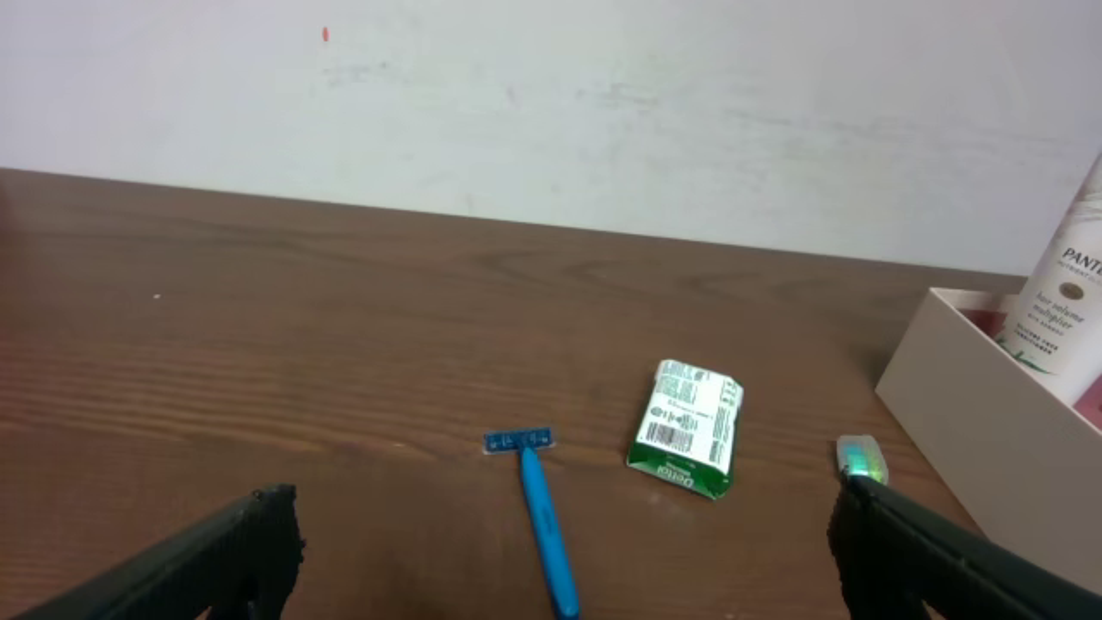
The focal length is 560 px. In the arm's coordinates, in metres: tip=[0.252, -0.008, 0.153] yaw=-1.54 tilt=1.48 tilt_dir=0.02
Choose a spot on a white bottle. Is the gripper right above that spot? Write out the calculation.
White bottle: pixel (1051, 336)
Spot straight below the gripper: below the picture
Error right in the picture ≈ 0.282 m
Error up in the picture ≈ 0.191 m
Picture right, in the arm's axes = (cos(yaw), sin(yaw)) = (cos(-1.54), sin(-1.54)) = (0.031, -1.000)
Picture up, in the arm's axes = (-sin(yaw), cos(yaw)) = (1.000, 0.031)
Move = error right × picture right + error up × picture up = 0.282 × (0.031, -1.000) + 0.191 × (1.000, 0.031) = (0.200, -0.276) m
Goal = tip + move = (0.252, -0.008) + (0.200, -0.276) = (0.452, -0.284) m
Length of the move = √(0.200² + (-0.276)²) = 0.341 m
Lined up (within 0.02 m)? 0.341 ≥ 0.02, so no
